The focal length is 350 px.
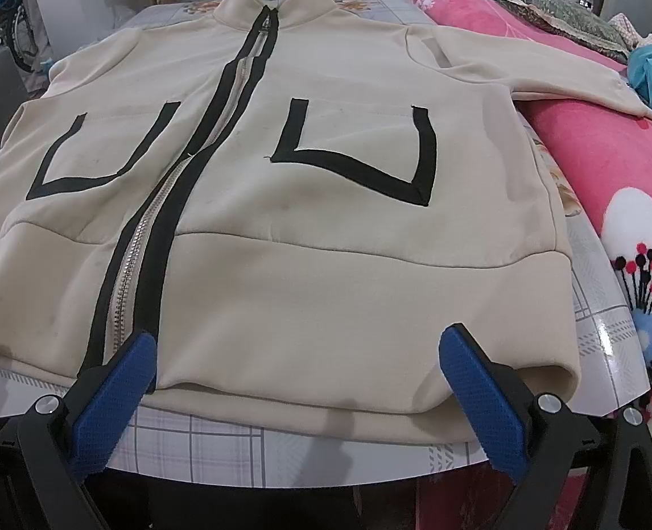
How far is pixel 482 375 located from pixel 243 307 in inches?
4.94

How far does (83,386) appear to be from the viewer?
70 mm

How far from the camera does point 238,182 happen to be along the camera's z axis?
0.208 meters

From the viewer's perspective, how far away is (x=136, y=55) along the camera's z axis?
0.340 metres

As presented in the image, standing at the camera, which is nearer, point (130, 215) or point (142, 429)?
point (142, 429)

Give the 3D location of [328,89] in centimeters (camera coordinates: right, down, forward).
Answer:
(0.4, -15.0, 27.5)

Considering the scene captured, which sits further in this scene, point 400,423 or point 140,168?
point 140,168

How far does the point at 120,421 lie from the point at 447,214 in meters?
0.208

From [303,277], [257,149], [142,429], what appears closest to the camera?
[142,429]

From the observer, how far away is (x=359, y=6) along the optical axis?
1.666 feet

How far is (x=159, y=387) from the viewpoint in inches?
6.03

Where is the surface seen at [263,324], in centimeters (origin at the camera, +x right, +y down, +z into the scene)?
(-3.2, 3.1, 17.6)

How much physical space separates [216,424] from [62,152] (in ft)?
0.793

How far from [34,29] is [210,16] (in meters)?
1.809

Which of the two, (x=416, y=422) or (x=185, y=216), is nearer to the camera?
(x=416, y=422)

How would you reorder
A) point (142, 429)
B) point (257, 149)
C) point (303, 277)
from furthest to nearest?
1. point (257, 149)
2. point (303, 277)
3. point (142, 429)

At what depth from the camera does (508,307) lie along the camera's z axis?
0.168 metres

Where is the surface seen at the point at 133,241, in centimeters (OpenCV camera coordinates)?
(-11.0, -1.2, 17.9)

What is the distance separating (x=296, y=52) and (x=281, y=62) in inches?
1.35

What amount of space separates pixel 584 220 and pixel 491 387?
225 mm

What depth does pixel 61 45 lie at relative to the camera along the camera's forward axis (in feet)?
3.675

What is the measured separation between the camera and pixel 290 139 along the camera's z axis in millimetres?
239

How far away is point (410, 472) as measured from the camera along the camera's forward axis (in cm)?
14.5
